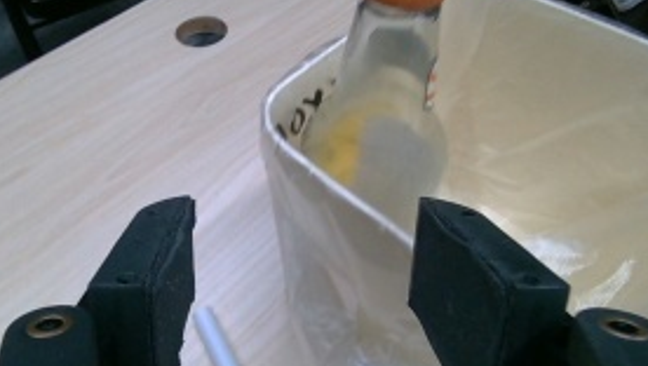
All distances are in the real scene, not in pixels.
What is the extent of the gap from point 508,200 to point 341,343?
18.2cm

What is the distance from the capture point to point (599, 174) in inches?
11.21

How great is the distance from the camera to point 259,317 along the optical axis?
0.300 metres

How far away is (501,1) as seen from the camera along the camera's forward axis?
272 millimetres

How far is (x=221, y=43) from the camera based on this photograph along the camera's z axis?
1.546ft

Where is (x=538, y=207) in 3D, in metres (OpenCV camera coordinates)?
(0.127, 0.015, 0.321)

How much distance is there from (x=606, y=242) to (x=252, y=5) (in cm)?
39.4

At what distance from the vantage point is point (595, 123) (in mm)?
274

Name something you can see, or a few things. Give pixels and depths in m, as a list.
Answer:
- thin plastic liner (588, 167): 0.288 m
- bottle (383, 109): 0.193 m

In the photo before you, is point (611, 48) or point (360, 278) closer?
point (360, 278)

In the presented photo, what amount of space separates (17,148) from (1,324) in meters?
0.153

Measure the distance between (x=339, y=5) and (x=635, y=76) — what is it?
0.318 meters

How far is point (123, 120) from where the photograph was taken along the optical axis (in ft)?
1.317

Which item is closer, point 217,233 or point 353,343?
point 353,343

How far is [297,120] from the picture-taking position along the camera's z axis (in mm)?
229

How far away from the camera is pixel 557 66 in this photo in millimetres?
273

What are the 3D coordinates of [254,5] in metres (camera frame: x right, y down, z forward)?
(-0.070, -0.175, 0.511)

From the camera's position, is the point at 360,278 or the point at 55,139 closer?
the point at 360,278
